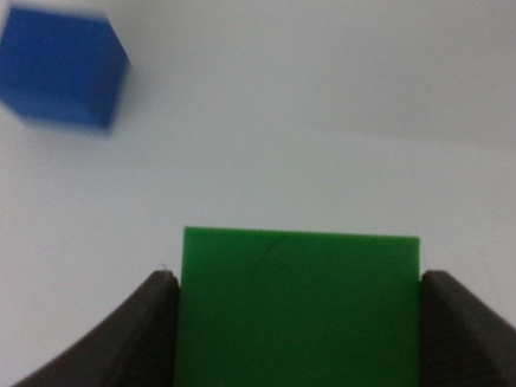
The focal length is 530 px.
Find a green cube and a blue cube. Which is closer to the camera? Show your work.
Green cube: at (300, 300), depth ~ 10.4 cm
Blue cube: at (57, 69), depth ~ 25.9 cm
Compare the depths: 10.4 < 25.9
Closer to the camera: green cube
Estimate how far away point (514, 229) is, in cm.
29.3
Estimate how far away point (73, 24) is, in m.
0.266
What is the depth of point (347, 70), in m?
0.317
